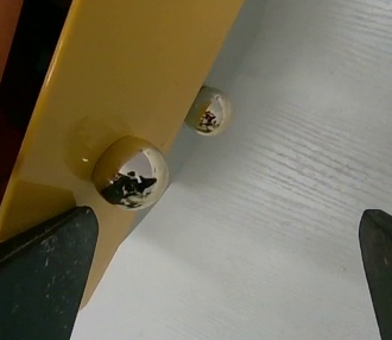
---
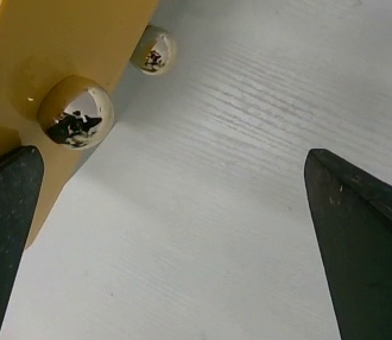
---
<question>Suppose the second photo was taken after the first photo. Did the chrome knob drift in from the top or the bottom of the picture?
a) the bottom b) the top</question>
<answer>a</answer>
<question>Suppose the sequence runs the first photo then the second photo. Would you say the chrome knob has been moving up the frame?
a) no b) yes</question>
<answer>b</answer>
